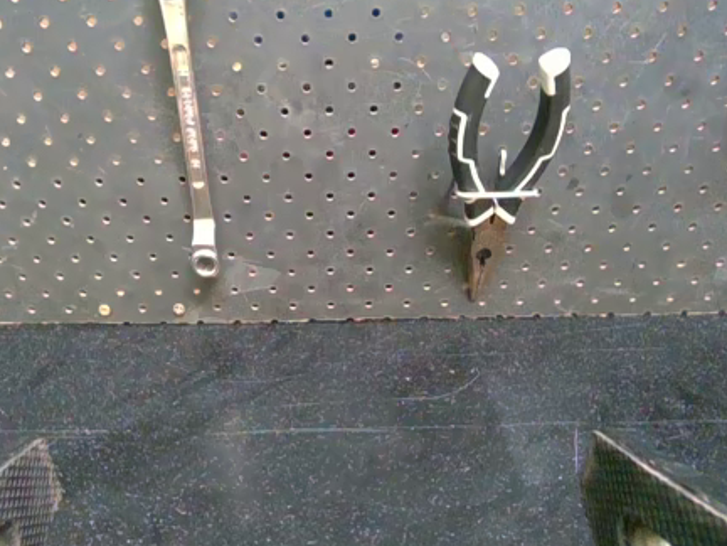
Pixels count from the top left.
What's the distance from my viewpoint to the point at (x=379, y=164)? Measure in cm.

About 33.1 centimeters

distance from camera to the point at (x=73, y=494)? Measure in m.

About 0.252 meters

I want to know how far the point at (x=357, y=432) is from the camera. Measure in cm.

About 29.7 centimeters

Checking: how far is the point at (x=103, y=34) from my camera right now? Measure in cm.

About 28.2 centimeters

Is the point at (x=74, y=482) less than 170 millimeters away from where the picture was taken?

No

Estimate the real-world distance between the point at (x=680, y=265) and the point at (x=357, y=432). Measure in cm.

About 24.6 centimeters

